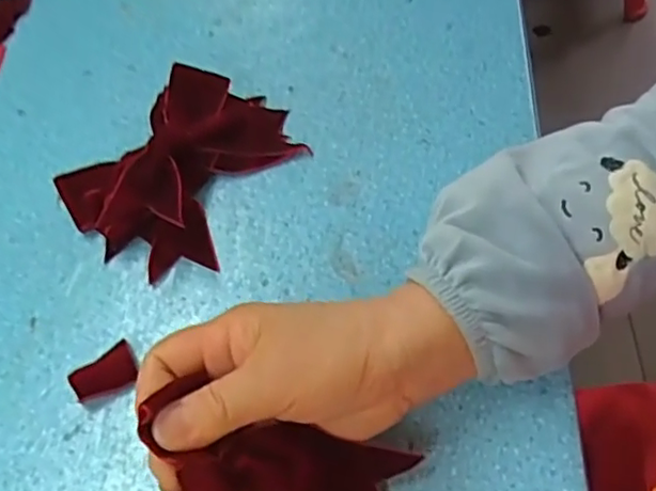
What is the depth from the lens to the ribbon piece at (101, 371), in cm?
36.1
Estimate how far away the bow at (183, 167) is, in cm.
42.2
